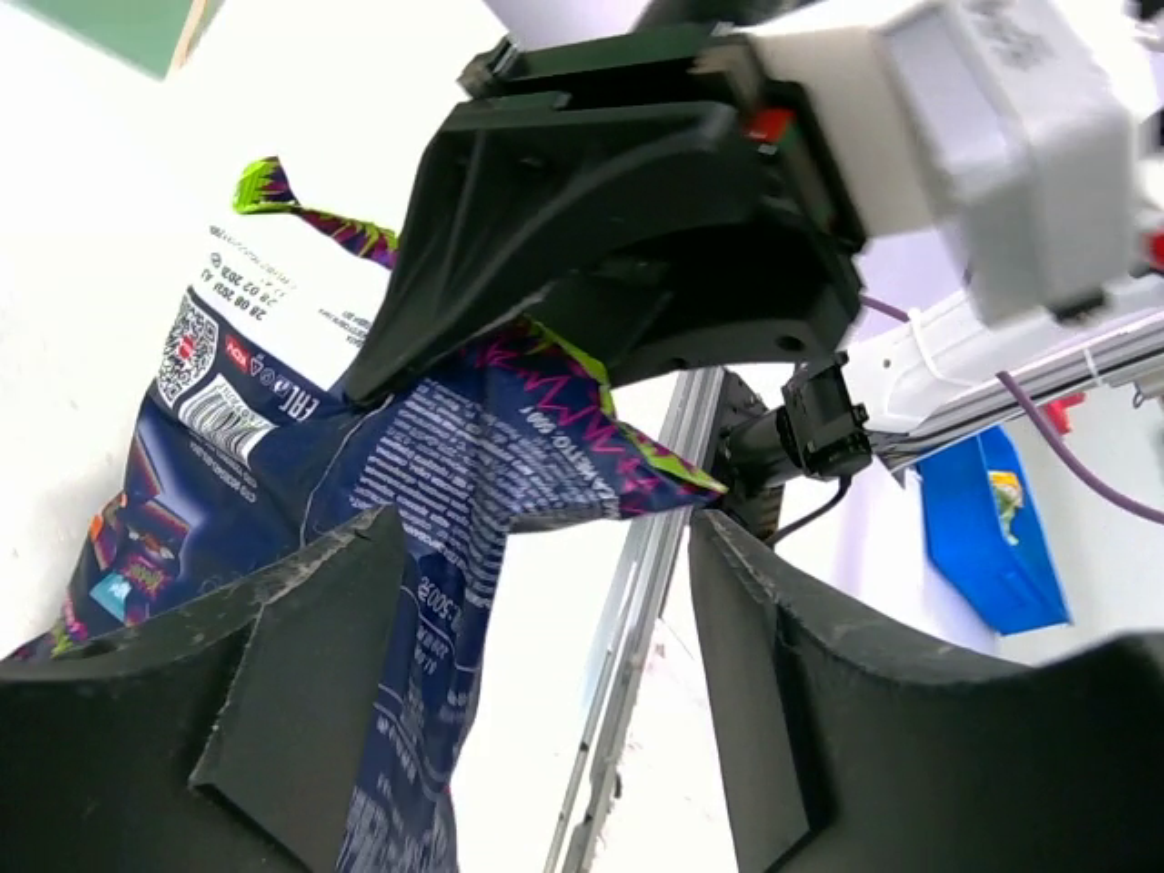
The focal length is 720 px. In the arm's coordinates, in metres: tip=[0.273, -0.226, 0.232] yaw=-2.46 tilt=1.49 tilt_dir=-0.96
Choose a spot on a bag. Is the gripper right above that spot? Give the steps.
Bag: pixel (251, 455)
Where the gripper would land: (465, 565)
Offset right in the image ~ -0.041 m
Offset up in the image ~ 0.037 m
Image right, in the arm's axes = (cos(yaw), sin(yaw)) = (cos(-2.46), sin(-2.46)) = (-0.777, -0.630)
Image up, in the arm's axes = (-sin(yaw), cos(yaw)) = (0.630, -0.777)
Move = offset right * image right + offset up * image up = -0.041 * (-0.777, -0.630) + 0.037 * (0.630, -0.777) = (0.055, -0.003) m
Goal = tip + move = (0.273, -0.226) + (0.055, -0.003) = (0.328, -0.229) m
Length of the move = sqrt(0.055**2 + (-0.003)**2) = 0.055 m
Lined up (within 0.02 m)? 0.055 >= 0.02, so no
